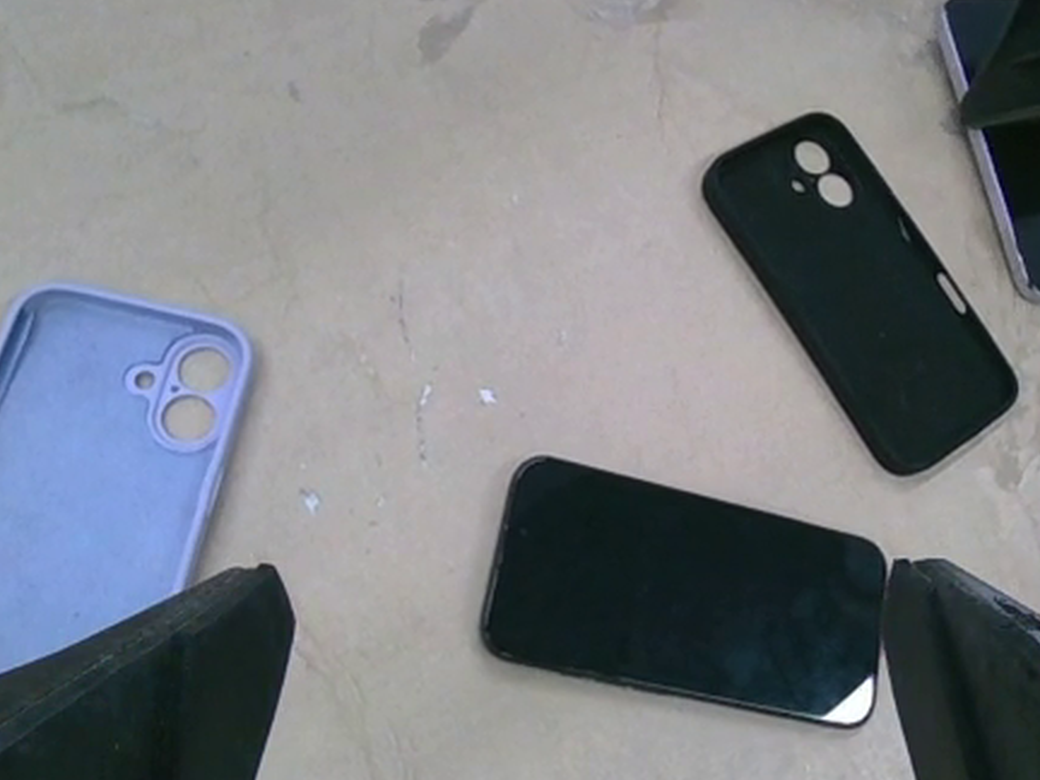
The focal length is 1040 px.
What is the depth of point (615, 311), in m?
0.396
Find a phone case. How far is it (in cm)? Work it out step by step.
Position in the image: (851, 273)
Opposite edges: (762, 138), (963, 444)
Size in the image = √((963 − 762)² + (444 − 138)²) = 366 px
Real size ≈ 15.1 cm
Distance from the camera = focal length × real size ÷ size in the image = 1040 × 15.1 ÷ 366 = 42.9 cm
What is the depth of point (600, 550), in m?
0.358
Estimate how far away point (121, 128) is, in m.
0.359
